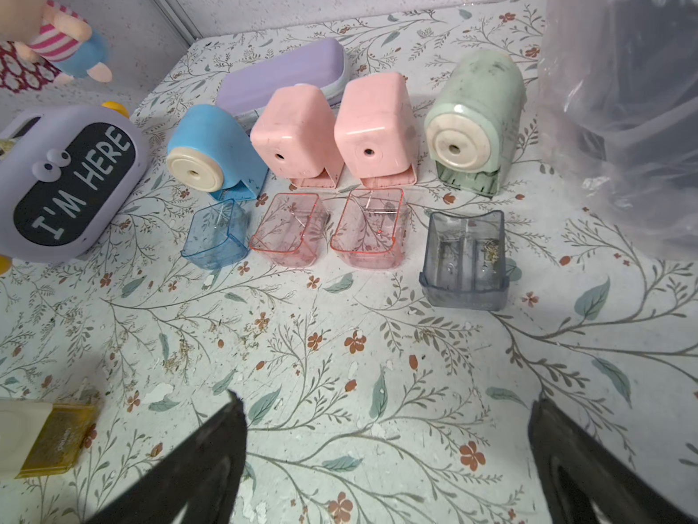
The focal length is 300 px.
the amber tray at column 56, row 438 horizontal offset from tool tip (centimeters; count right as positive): -27.2
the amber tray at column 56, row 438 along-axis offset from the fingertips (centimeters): 8.7
